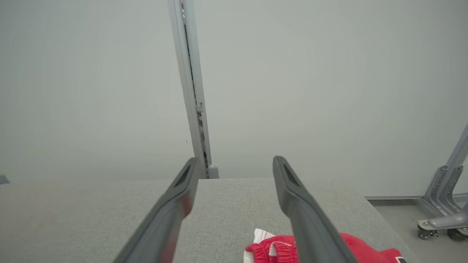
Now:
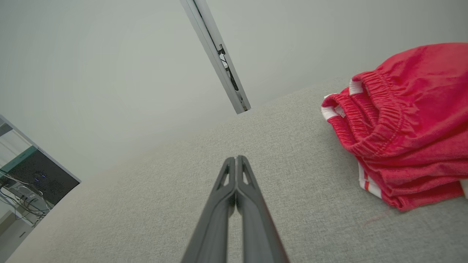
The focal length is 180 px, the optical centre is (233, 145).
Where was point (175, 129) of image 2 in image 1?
[127, 157]
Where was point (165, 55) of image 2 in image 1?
[143, 88]
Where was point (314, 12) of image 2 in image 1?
[289, 109]
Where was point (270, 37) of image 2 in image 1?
[247, 113]
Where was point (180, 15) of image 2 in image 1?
[172, 62]
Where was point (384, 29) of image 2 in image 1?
[340, 143]
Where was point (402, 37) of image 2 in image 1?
[351, 153]
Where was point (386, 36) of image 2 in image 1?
[339, 148]
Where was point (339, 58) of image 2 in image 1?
[298, 151]
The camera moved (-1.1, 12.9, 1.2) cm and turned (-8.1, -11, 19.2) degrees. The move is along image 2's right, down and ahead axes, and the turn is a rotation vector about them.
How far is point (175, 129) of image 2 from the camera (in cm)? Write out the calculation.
In image 1: (127, 157)
Lens distortion: small
With the camera's turn undone = (127, 157) rotated by (8.1, 11, -19.2) degrees = (174, 158)
Shift in y = 158 - 129 = 29 px
Pixels from centre = 158 - 145 = 13 px
Depth = (focal length * move down - pixels from centre * move ahead) / shift = (180 * 12.9 - 13 * 1.2) / 29 = (2322 - 15.6) / 29 = 2306.4 / 29 = 79.5 cm
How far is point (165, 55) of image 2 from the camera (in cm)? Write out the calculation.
In image 1: (143, 88)
Lens distortion: small
With the camera's turn undone = (143, 88) rotated by (8.1, 11, -19.2) degrees = (163, 92)
Shift in y = 92 - 55 = 37 px
Pixels from centre = 92 - 145 = -53 px
Depth = (focal length * move down - pixels from centre * move ahead) / shift = (180 * 12.9 - (-53) * 1.2) / 37 = (2322 - (-63.6)) / 37 = 2385.6 / 37 = 64.5 cm
